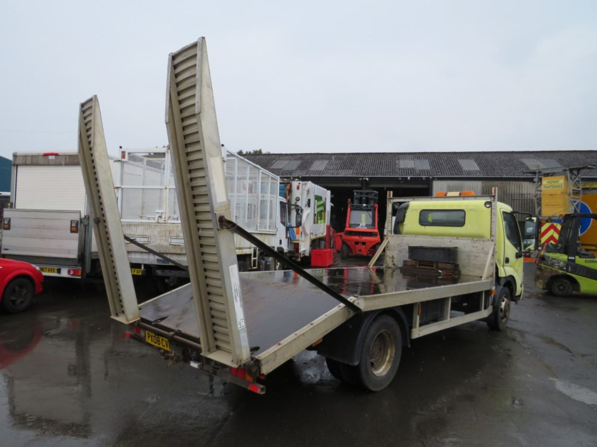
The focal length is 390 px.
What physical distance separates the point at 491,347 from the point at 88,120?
5.93 metres

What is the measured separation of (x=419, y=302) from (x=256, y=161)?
2868 cm

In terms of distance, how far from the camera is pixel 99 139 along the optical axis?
3414mm

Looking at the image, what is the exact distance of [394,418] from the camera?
357 centimetres

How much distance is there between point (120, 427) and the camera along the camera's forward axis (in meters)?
3.33

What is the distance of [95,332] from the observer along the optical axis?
6.02 meters

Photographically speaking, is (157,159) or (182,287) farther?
(157,159)

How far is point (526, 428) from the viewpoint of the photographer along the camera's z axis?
3.49 meters

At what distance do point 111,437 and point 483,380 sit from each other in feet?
12.9

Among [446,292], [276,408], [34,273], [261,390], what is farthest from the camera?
[34,273]

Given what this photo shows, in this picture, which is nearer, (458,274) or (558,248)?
(458,274)

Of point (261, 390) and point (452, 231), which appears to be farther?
point (452, 231)

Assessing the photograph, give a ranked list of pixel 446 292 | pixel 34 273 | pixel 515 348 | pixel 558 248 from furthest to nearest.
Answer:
pixel 558 248 > pixel 34 273 > pixel 515 348 > pixel 446 292

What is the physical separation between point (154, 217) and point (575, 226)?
9832mm

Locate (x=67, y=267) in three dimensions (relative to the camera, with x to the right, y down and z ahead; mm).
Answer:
(-4564, 869, 7672)

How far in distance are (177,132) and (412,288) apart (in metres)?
3.24

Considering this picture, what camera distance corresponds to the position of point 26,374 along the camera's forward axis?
173 inches

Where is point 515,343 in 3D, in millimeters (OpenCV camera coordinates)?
(3360, 1854, 6012)

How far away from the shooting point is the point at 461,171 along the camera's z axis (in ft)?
84.7

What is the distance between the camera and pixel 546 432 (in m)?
3.42

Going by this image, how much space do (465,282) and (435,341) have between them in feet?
3.81

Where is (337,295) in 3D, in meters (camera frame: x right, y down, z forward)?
(0.34, 0.62, 3.31)

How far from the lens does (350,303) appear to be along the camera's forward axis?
3430mm
